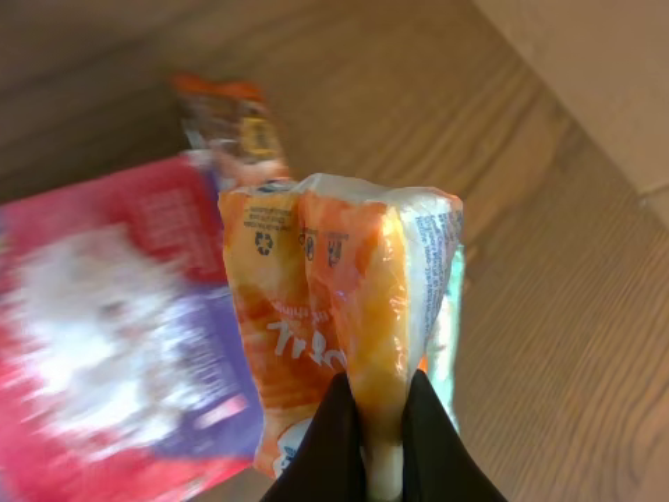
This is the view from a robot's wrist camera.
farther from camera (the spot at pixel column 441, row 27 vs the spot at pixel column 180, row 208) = the spot at pixel column 441, row 27
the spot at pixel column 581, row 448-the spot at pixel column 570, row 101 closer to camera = the spot at pixel column 581, row 448
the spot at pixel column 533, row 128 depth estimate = 339 millimetres
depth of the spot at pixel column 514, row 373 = 285 millimetres
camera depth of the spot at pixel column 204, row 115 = 267 millimetres
